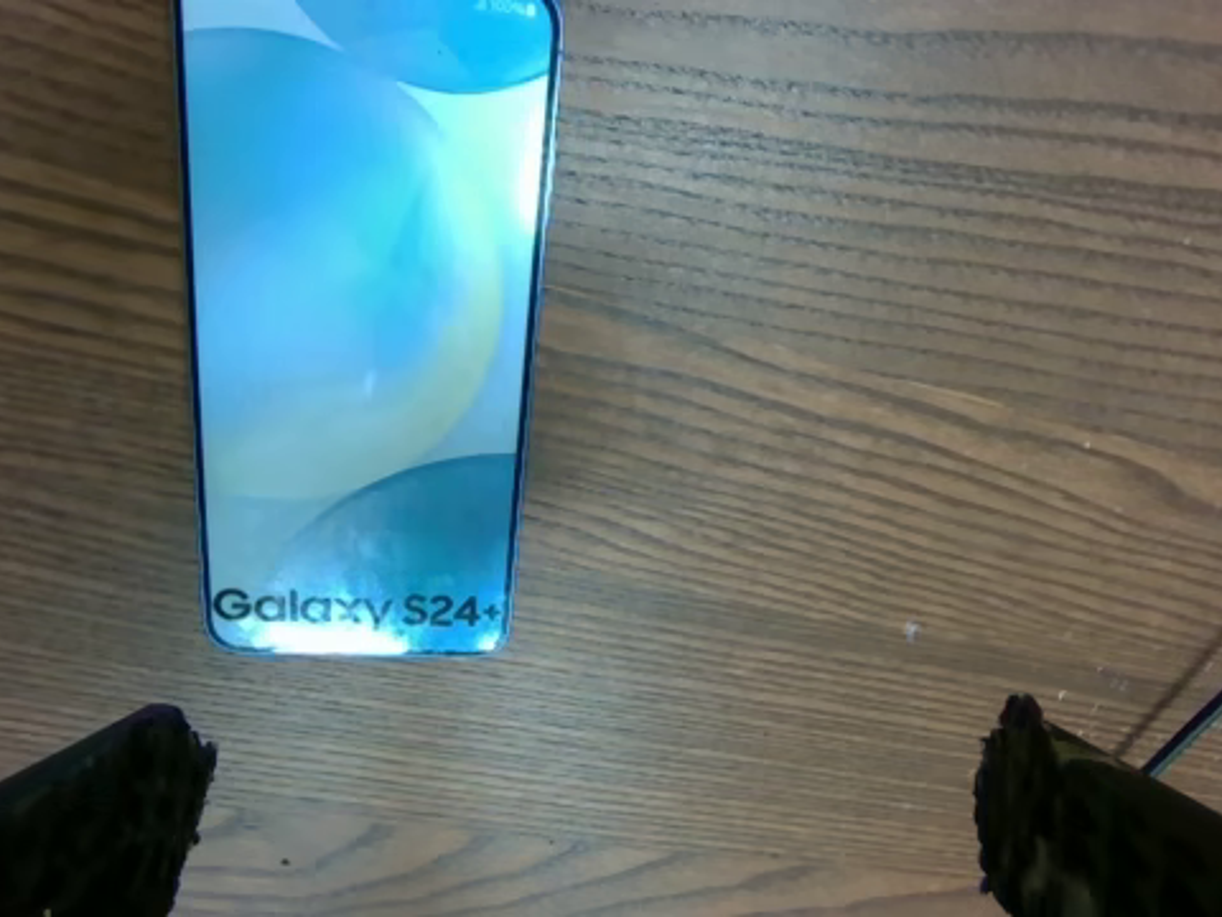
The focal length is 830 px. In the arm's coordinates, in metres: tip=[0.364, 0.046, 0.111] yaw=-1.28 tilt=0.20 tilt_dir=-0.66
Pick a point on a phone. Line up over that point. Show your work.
Phone: at (365, 103)
Going straight down, the gripper lands at: (524, 448)
Gap right in the image ≈ -0.031 m
Gap up in the image ≈ 0.076 m
Image right, in the arm's axes = (cos(yaw), sin(yaw)) = (cos(-1.28), sin(-1.28)) = (0.287, -0.958)
Image up, in the arm's axes = (-sin(yaw), cos(yaw)) = (0.958, 0.287)
Move = gap right × image right + gap up × image up = -0.031 × (0.287, -0.958) + 0.076 × (0.958, 0.287) = (0.064, 0.052) m
Target = tip + move = (0.364, 0.046) + (0.064, 0.052) = (0.428, 0.098) m
Distance to move = √(0.064² + 0.052²) = 0.082 m
Lined up to begin with (within 0.02 m)? 0.082 ≥ 0.02, so no
